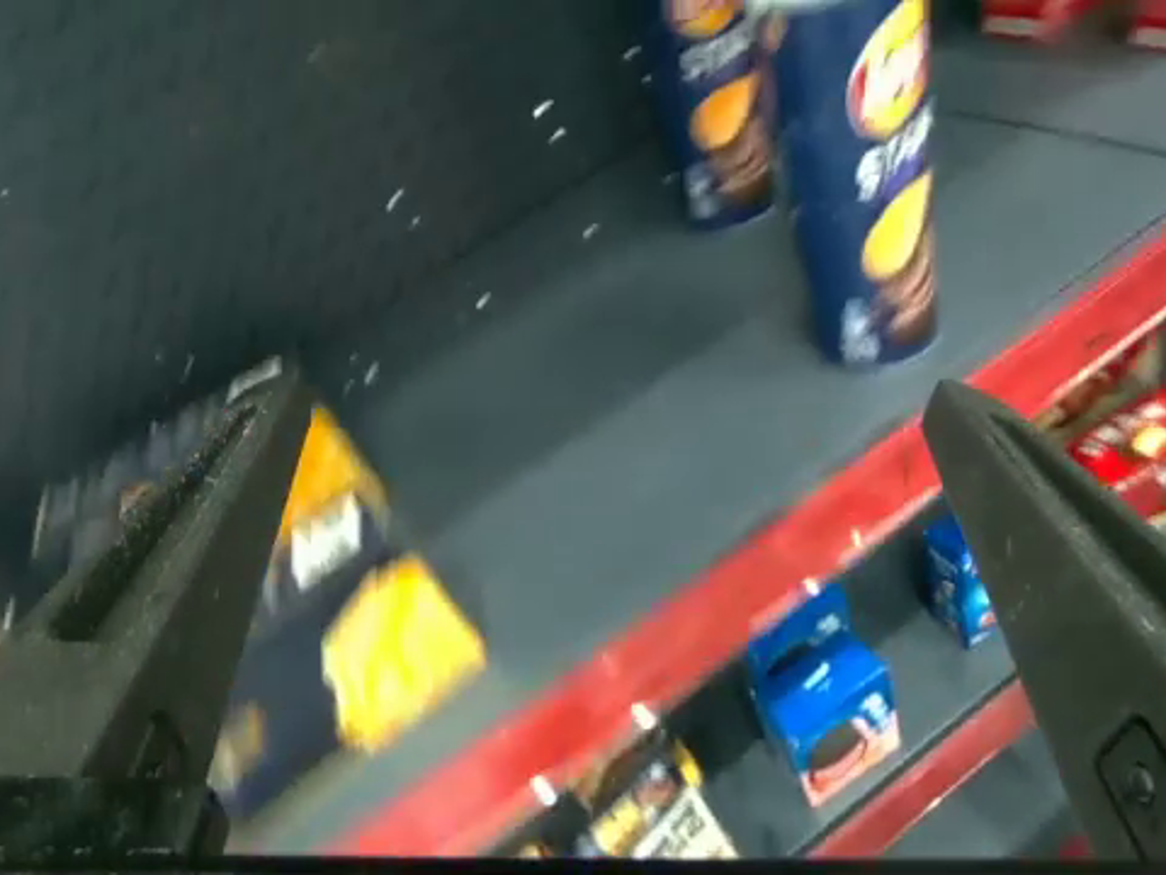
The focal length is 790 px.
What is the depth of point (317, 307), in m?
0.523
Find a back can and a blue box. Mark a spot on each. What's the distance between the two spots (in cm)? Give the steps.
Back can: at (848, 47), depth ≈ 30.3 cm
Blue box: at (955, 596), depth ≈ 68.3 cm
Offset in the image plane ≈ 36.8 cm
Depth offset = 68.3 - 30.3 = 38.0 cm
Distance = √(offset in the image plane² + depth offset²) = √(36.8² + 38.0²) = 52.9 cm
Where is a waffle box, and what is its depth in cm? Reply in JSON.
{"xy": [363, 640], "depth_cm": 33.6}
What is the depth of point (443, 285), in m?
0.559
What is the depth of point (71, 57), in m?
0.400
